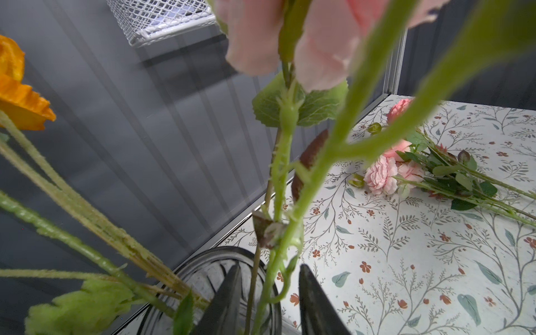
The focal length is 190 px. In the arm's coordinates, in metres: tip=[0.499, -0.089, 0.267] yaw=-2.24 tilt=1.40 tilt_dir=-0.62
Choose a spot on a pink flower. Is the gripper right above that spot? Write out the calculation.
Pink flower: at (380, 180)
Going straight down, the gripper lands at: (268, 273)
Offset right in the image: about 0.173 m
Offset up in the image: about 0.228 m
Image right, in the arm's axes = (cos(yaw), sin(yaw)) = (cos(-2.24), sin(-2.24)) = (-0.620, -0.784)
Image up, in the arm's axes = (-sin(yaw), cos(yaw)) = (0.784, -0.620)
Move = offset right * image right + offset up * image up = 0.173 * (-0.620, -0.784) + 0.228 * (0.784, -0.620) = (0.071, -0.277) m
Target = tip + move = (0.499, -0.089) + (0.071, -0.277) = (0.570, -0.366) m
Length of the move = sqrt(0.071^2 + (-0.277)^2) = 0.286 m
Lined up (within 0.02 m)? 0.286 >= 0.02, so no
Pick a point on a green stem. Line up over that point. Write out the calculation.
Green stem: at (47, 229)
Going straight down, the gripper lands at: (268, 273)
Offset right in the image: about -0.122 m
Offset up in the image: about 0.021 m
Image right, in the arm's axes = (cos(yaw), sin(yaw)) = (cos(-2.24), sin(-2.24)) = (-0.620, -0.784)
Image up, in the arm's axes = (-sin(yaw), cos(yaw)) = (0.784, -0.620)
Move = offset right * image right + offset up * image up = -0.122 * (-0.620, -0.784) + 0.021 * (0.784, -0.620) = (0.092, 0.083) m
Target = tip + move = (0.499, -0.089) + (0.092, 0.083) = (0.591, -0.006) m
Length of the move = sqrt(0.092^2 + 0.083^2) = 0.124 m
Lined up to begin with (within 0.02 m)? 0.124 >= 0.02, so no
